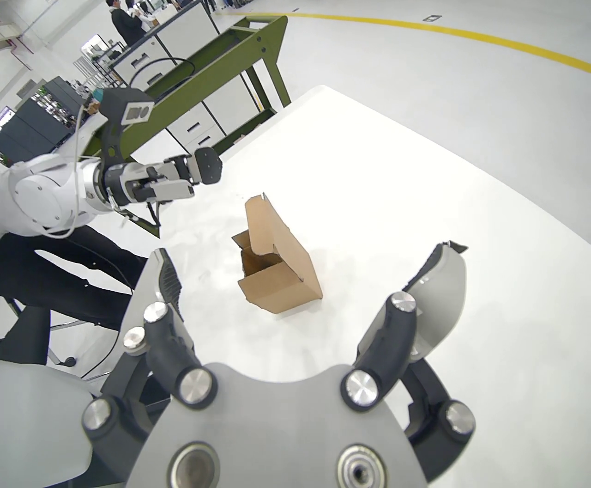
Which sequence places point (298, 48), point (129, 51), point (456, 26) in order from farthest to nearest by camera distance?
point (298, 48) > point (456, 26) > point (129, 51)

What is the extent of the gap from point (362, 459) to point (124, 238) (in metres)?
2.273

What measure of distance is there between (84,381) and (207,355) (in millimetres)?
313

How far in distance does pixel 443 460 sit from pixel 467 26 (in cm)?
245.8

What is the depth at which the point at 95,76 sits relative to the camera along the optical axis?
421.8cm

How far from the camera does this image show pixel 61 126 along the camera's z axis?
392.3cm

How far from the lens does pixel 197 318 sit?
40.1 centimetres

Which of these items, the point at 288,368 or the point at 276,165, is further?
the point at 276,165

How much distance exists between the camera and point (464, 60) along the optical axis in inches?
50.49

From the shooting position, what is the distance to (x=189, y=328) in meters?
0.397

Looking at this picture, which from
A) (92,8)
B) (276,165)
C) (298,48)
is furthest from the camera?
(92,8)

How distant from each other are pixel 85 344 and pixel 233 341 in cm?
175.9

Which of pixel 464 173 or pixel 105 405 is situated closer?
pixel 105 405

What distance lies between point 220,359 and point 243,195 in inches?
13.09

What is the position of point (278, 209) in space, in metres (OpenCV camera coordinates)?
(-0.026, -0.048, 0.443)

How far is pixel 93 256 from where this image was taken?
32.58 inches

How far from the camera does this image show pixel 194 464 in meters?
0.043

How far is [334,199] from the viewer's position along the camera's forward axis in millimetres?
396

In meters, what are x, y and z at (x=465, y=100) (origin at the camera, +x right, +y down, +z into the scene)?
(0.947, -0.720, 1.130)

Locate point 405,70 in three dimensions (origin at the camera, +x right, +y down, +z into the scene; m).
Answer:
(0.793, -1.130, 1.460)

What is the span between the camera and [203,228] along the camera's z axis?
1.694ft

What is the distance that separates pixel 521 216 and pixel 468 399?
0.737 ft
